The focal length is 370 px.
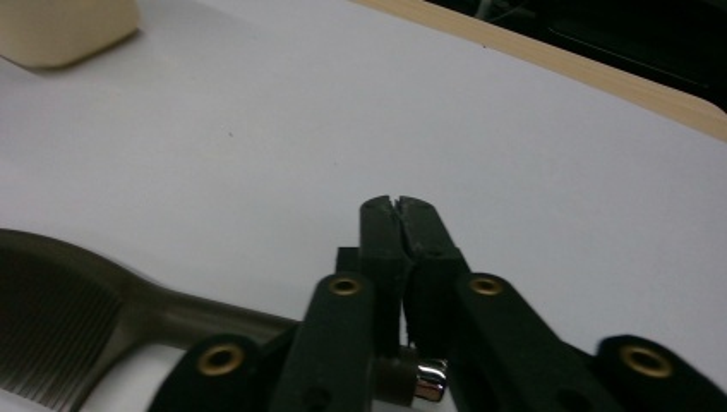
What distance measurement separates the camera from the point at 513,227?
0.611 ft

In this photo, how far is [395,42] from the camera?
282 mm

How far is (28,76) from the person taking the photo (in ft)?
0.73

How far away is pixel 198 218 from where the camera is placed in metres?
0.17

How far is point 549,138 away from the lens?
0.23 meters

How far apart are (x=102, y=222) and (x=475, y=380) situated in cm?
17.3

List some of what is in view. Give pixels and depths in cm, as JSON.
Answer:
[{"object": "spatula", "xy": [129, 309], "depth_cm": 13.1}]

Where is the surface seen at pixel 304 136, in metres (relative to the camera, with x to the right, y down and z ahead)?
(-0.033, -0.039, 0.212)

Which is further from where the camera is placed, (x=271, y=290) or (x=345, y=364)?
(x=271, y=290)

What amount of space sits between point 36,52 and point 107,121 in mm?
58

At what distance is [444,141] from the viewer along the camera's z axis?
22.0cm

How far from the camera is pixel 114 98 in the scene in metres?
0.22

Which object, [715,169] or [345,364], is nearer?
[345,364]

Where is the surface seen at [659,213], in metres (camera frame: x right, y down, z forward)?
(0.161, 0.005, 0.201)

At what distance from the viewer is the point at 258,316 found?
0.13 meters

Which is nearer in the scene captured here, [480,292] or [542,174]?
[480,292]

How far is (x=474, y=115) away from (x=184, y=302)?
0.19 meters

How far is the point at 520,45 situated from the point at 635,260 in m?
0.24
